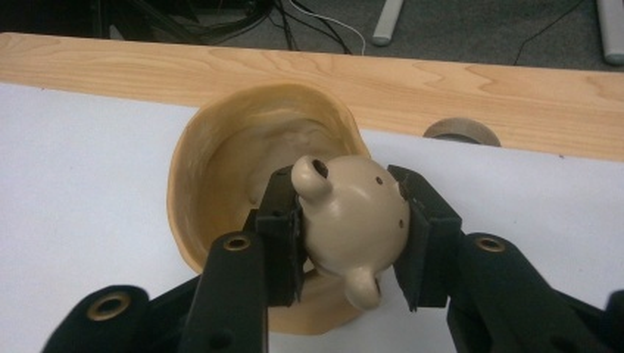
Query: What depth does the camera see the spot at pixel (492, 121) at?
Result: 223 millimetres
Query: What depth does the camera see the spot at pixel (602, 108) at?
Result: 216 millimetres
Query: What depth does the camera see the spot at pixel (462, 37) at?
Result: 1224 millimetres
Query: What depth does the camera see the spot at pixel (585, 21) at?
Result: 1181 millimetres
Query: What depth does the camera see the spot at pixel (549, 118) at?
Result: 218 millimetres
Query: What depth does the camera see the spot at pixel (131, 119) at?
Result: 245 millimetres
